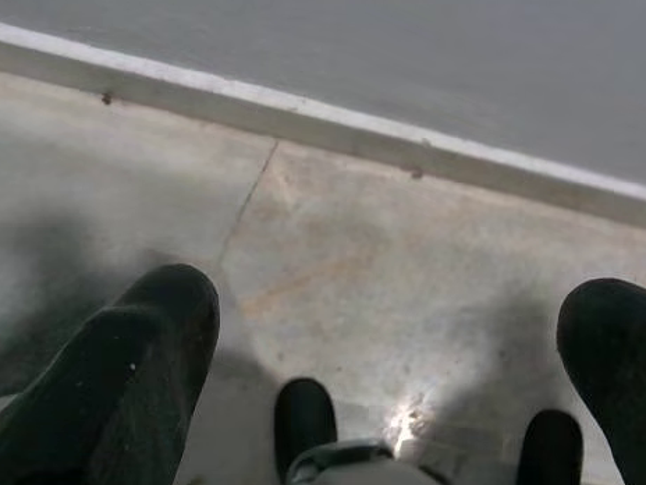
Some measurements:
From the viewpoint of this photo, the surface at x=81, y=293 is 65.6 centimeters away.
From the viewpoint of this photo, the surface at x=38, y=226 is 66.7 centimeters away.
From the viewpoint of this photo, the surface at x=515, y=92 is 50.5 centimeters away.
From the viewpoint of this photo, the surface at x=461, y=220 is 69.4 centimeters away.
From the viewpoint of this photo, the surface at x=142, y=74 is 62.6 centimeters away.
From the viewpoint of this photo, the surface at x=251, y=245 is 67.4 centimeters away.
